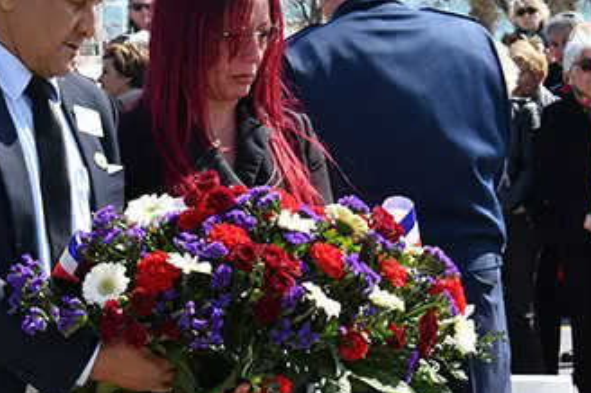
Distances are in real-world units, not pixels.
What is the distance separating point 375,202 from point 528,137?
20.2 ft

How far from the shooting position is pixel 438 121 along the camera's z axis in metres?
5.62

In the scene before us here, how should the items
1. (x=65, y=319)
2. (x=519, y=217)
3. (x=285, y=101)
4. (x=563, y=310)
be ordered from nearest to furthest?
1. (x=65, y=319)
2. (x=285, y=101)
3. (x=519, y=217)
4. (x=563, y=310)

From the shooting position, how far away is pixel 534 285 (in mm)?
12134

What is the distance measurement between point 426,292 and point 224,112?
0.65m

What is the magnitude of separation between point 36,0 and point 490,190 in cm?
186

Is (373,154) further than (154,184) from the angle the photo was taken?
Yes

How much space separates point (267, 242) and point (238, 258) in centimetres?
15

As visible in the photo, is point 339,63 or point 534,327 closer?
point 339,63

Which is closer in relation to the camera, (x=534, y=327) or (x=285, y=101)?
(x=285, y=101)

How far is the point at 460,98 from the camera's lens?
5.67 meters

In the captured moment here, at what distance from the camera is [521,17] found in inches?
584

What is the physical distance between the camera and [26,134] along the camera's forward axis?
13.8 feet

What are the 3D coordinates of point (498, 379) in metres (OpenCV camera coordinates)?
(0.55, 0.50, 5.73)

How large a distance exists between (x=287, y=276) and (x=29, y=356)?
51 centimetres

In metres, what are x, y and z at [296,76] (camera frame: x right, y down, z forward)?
(0.00, -0.32, 5.60)

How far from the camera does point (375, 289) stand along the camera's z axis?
4.04m

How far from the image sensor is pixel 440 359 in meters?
4.31

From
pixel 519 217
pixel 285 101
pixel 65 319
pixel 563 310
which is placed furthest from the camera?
pixel 563 310

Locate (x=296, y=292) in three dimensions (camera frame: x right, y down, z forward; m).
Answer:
(0.00, 0.18, 3.93)

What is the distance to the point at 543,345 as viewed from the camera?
1275cm

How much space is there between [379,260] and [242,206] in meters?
0.29

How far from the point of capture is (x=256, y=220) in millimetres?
4110
